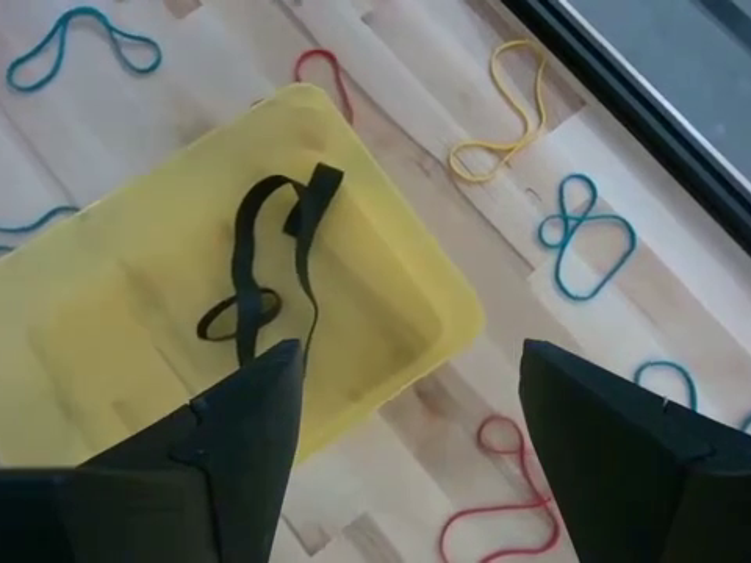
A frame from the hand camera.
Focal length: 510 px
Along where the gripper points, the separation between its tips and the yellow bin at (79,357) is 19.5 cm.
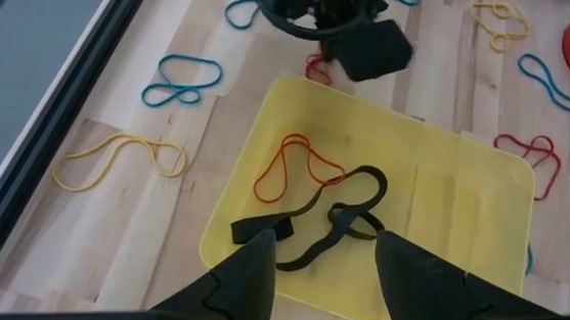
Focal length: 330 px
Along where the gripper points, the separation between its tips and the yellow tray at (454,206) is 22.5 cm.
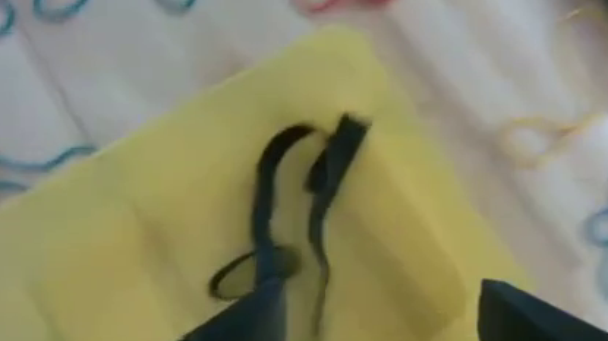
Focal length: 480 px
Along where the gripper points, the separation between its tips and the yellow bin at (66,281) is 16.6 cm.
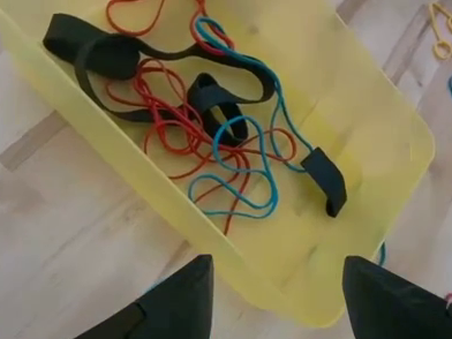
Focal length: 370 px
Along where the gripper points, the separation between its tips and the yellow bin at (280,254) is 15.3 cm.
